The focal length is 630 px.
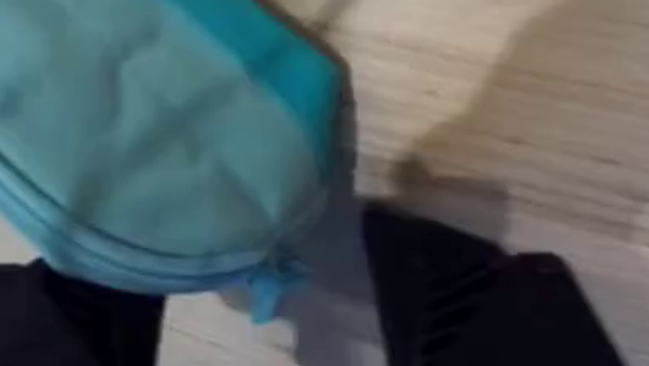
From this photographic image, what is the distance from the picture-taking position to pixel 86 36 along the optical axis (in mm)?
154

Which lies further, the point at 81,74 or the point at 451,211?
the point at 451,211

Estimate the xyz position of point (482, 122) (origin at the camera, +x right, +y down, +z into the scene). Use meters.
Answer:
(0.047, -0.018, 0.193)

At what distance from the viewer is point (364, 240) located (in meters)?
0.21

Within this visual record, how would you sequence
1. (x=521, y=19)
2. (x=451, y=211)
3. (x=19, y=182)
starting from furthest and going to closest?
1. (x=451, y=211)
2. (x=521, y=19)
3. (x=19, y=182)

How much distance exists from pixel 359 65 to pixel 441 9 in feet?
0.10

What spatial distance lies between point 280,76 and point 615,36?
92mm

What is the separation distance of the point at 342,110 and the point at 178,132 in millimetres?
65

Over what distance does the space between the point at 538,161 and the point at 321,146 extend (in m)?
0.07

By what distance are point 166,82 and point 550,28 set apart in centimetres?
10.8

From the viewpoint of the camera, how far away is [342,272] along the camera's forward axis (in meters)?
0.22

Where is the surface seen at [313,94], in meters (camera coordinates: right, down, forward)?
(-0.003, -0.025, 0.180)

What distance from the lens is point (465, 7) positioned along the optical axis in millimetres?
186

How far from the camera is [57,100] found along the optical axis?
143 millimetres

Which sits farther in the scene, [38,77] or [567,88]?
[567,88]

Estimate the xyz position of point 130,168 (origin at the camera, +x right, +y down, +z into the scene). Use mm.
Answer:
(-46, -3, 145)

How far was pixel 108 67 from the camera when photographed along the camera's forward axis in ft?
0.50

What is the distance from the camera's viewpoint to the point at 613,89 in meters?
0.18

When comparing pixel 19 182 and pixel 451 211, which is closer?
pixel 19 182

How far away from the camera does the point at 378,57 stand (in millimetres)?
196

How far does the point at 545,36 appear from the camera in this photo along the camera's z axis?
0.598ft

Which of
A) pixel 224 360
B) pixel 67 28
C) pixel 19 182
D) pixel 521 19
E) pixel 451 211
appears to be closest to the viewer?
pixel 19 182

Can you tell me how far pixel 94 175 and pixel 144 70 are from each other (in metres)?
0.03
